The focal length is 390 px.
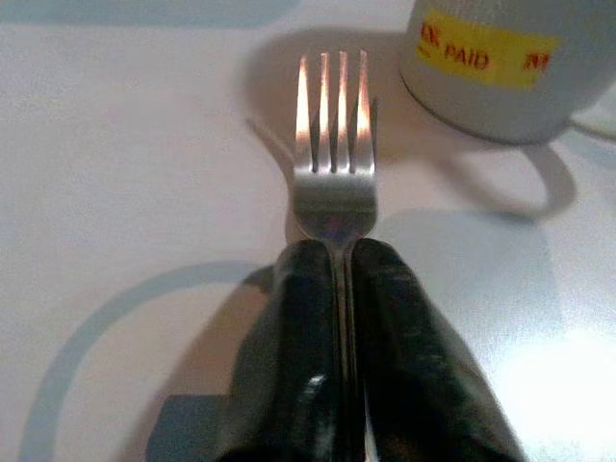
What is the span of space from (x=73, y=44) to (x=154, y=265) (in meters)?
0.114

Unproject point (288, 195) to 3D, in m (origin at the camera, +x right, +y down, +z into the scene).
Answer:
(-0.006, -0.010, 0.121)

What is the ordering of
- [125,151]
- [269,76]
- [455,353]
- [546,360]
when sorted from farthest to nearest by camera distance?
[269,76] → [125,151] → [546,360] → [455,353]

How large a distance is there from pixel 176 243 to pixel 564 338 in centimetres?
11.1

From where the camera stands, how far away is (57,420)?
0.285 feet

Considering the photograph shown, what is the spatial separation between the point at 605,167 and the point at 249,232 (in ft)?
0.426

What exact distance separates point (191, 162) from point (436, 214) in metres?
0.081

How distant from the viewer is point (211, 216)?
0.116m

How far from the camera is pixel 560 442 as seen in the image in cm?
9.2

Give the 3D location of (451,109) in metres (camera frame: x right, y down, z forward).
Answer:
(0.050, -0.041, 0.135)

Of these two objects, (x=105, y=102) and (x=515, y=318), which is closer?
(x=515, y=318)

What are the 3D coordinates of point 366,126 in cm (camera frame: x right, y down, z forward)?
(2.0, -3.5, 13.6)

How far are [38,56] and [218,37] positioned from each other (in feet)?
0.233

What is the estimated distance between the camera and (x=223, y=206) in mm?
118

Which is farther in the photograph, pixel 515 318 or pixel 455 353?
pixel 515 318

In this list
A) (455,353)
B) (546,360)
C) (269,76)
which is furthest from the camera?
(269,76)

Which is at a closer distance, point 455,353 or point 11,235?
point 455,353

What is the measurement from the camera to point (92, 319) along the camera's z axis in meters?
0.098

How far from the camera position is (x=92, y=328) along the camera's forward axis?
0.097 meters

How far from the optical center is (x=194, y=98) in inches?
5.68

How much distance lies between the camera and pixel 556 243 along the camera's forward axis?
12.0cm

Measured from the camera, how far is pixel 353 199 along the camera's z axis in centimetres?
12.2

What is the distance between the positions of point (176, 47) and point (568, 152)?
0.160 meters
